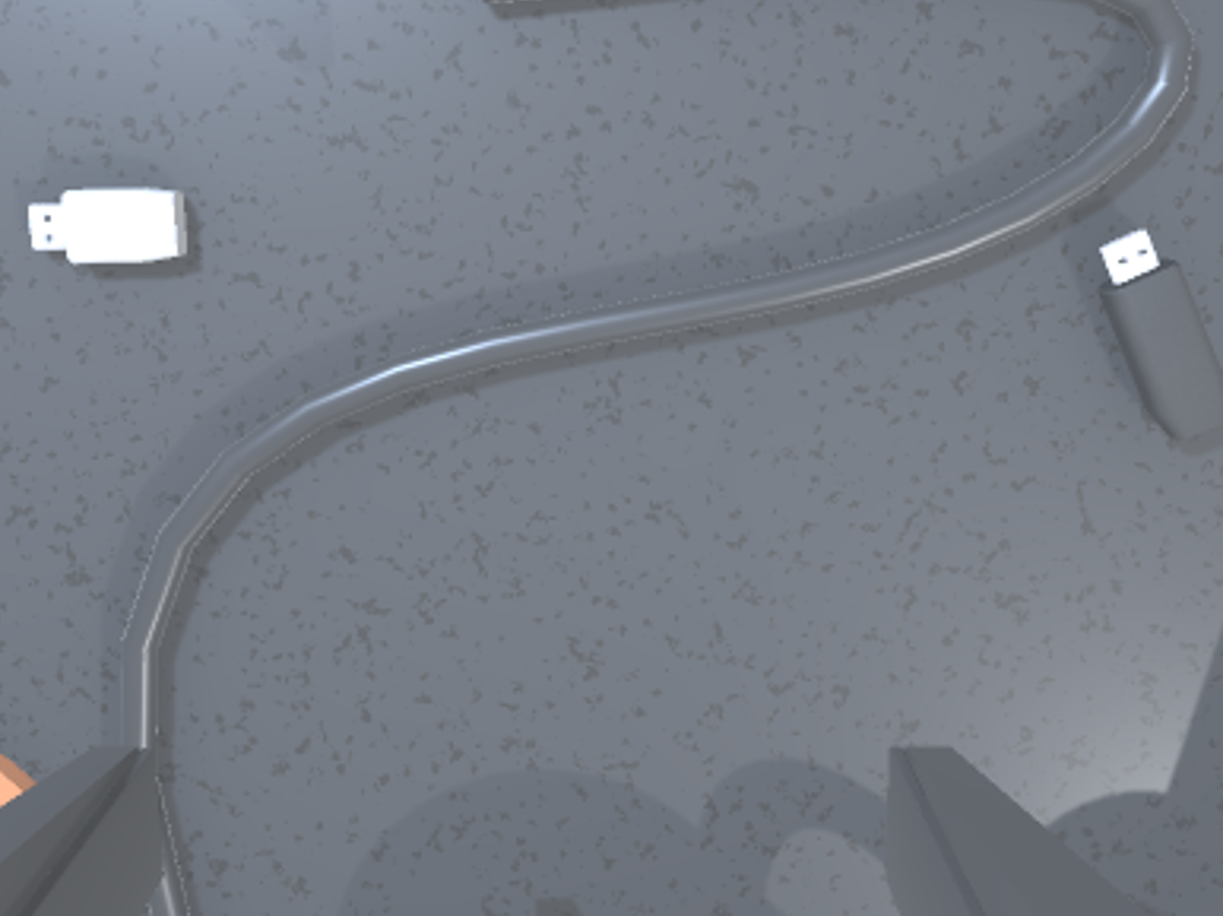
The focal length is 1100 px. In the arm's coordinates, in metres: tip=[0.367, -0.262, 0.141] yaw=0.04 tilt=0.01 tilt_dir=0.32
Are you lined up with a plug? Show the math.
Plug: pixel (112, 226)
Going straight down, the gripper lands at: (544, 547)
Offset right in the image ~ -0.076 m
Offset up in the image ~ 0.062 m
Image right, in the arm's axes = (cos(yaw), sin(yaw)) = (cos(0.04), sin(0.04)) = (0.999, 0.040)
Image up, in the arm's axes = (-sin(yaw), cos(yaw)) = (-0.040, 0.999)
Move = offset right * image right + offset up * image up = -0.076 * (0.999, 0.040) + 0.062 * (-0.040, 0.999) = (-0.078, 0.059) m
New position = tip + move = (0.367, -0.262) + (-0.078, 0.059) = (0.289, -0.203) m
Distance to move = sqrt((-0.078)**2 + 0.059**2) = 0.098 m
Lined up (within 0.02 m)? 0.098 >= 0.02, so no
